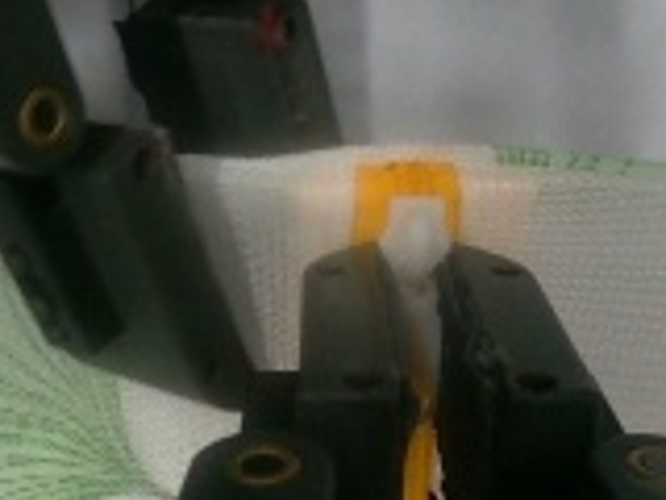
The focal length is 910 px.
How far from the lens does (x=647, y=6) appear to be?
153 mm

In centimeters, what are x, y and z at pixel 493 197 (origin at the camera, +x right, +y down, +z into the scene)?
(2.1, -0.7, 12.0)

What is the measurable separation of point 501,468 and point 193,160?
0.230 feet

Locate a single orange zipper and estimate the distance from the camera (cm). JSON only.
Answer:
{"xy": [405, 231], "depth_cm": 10.7}

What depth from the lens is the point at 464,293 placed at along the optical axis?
0.09m

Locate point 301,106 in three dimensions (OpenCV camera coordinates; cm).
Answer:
(-0.4, -1.9, 12.0)

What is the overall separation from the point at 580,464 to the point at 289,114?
67 mm

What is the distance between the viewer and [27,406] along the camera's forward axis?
0.388 ft

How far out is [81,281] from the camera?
10.3cm

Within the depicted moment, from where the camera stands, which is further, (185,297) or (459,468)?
(185,297)

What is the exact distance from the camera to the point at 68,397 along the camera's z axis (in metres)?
0.12

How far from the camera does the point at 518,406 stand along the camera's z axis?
0.07 metres

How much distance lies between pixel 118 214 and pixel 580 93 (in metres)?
0.09

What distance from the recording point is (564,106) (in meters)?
0.15

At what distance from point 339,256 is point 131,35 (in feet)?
0.16

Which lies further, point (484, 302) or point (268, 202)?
point (268, 202)

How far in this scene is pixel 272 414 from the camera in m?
0.08

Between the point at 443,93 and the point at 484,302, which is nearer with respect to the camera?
the point at 484,302
